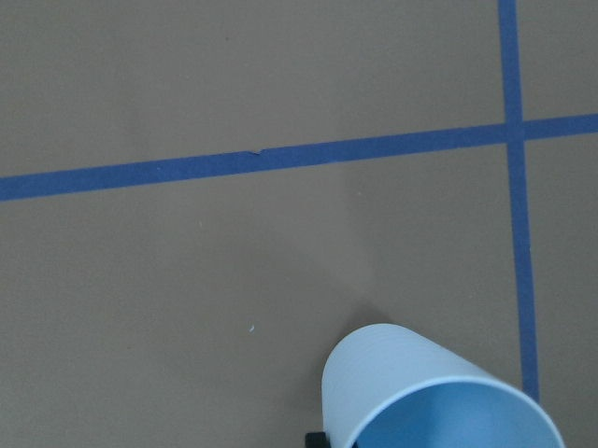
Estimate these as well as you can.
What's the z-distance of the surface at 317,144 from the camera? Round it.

8 inches

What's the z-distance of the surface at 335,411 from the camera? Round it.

6 inches

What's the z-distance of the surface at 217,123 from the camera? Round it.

8 inches

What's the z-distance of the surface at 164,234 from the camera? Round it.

8 inches

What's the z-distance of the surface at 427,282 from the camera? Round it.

9 inches

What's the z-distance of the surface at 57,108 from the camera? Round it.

7 inches

